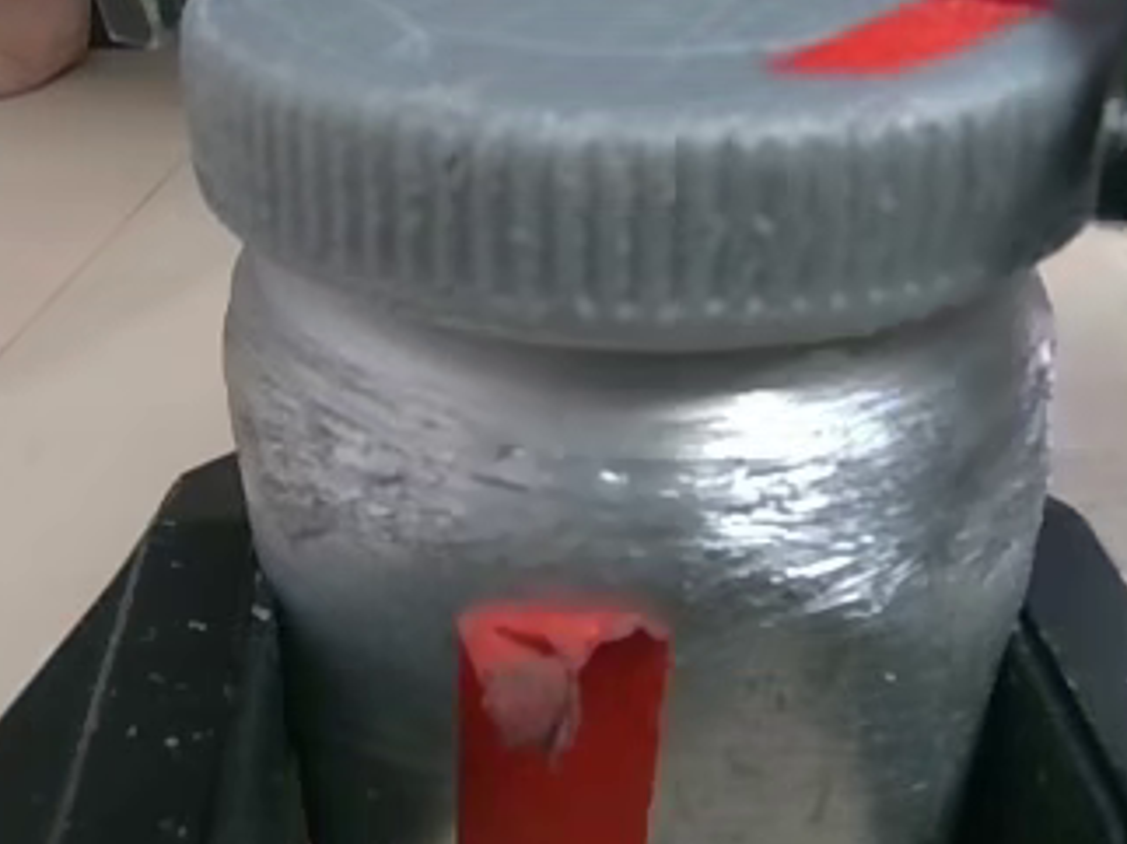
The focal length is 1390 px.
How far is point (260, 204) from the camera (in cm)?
6.0
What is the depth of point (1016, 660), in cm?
7.0
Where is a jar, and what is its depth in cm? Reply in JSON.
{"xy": [642, 316], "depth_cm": 5.4}
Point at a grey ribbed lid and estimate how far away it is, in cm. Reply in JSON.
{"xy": [495, 106], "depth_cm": 5.3}
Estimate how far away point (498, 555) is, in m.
0.061
